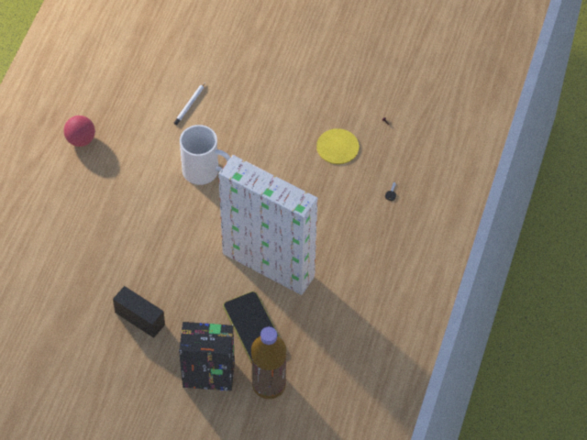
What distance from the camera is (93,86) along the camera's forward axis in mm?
3792

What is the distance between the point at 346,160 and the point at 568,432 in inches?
40.61

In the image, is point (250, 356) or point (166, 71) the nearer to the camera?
point (250, 356)

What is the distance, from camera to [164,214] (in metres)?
3.617

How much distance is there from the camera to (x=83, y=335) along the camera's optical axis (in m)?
3.463

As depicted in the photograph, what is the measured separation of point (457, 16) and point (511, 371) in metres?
0.965

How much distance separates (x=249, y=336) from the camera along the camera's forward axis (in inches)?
136.04

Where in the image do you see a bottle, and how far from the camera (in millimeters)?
(269,365), 3271 millimeters

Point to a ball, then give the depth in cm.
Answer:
(79,130), 365.5 cm

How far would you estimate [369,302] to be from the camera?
350.9 centimetres

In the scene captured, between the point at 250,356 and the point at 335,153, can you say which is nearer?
the point at 250,356

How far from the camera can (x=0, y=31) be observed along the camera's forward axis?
4.917m

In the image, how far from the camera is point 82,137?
12.008 feet

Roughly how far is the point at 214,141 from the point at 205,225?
17.7 centimetres

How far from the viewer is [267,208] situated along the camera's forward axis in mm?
3318

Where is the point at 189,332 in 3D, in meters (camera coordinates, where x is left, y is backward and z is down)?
(0.197, -3.294, 0.212)

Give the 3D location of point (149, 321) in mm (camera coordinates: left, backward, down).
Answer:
(283, -3417, 199)

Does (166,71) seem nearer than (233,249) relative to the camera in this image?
No

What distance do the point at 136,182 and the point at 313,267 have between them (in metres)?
0.440
